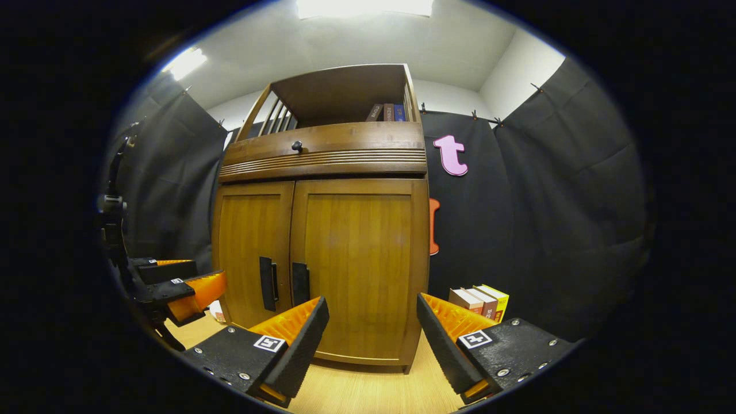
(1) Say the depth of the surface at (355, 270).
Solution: Looks like 347 mm.
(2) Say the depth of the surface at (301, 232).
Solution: Looks like 372 mm.
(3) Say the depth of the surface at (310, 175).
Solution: Looks like 390 mm.
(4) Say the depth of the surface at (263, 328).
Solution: Looks like 81 mm.
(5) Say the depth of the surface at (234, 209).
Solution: Looks like 406 mm.
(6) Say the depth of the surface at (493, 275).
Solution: Looks like 655 mm.
